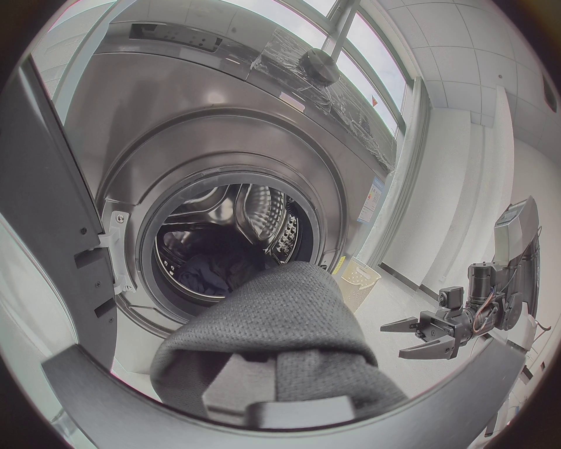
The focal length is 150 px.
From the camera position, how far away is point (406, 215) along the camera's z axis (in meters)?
1.889

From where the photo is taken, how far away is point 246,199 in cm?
49.4

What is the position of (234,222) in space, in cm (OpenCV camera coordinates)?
(-15.3, -0.6, 50.6)

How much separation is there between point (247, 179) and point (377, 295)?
5.642 feet

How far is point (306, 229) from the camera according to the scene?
306mm

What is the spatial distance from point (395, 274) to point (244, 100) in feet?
8.789

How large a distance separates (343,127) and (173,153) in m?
0.249

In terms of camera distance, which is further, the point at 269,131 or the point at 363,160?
the point at 363,160

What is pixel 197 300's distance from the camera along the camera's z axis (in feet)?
0.978

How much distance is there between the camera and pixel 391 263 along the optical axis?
198.1 centimetres

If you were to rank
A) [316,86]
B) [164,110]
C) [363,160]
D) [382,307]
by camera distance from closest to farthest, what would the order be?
1. [164,110]
2. [316,86]
3. [363,160]
4. [382,307]

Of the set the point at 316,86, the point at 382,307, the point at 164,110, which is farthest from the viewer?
the point at 382,307

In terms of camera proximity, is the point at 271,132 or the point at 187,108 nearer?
the point at 187,108

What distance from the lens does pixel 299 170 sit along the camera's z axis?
0.742ft

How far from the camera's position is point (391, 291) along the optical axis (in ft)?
4.841

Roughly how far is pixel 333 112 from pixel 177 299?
43.3 centimetres

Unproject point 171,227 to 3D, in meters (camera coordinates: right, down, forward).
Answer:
(-0.336, 0.012, 0.413)

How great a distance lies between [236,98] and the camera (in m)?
0.143

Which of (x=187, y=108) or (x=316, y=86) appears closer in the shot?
(x=187, y=108)

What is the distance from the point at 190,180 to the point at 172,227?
34.2 centimetres

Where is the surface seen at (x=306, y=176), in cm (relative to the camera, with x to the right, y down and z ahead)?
(4.2, -7.5, 23.5)

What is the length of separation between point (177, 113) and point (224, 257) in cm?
37.9

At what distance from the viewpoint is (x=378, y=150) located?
274 mm
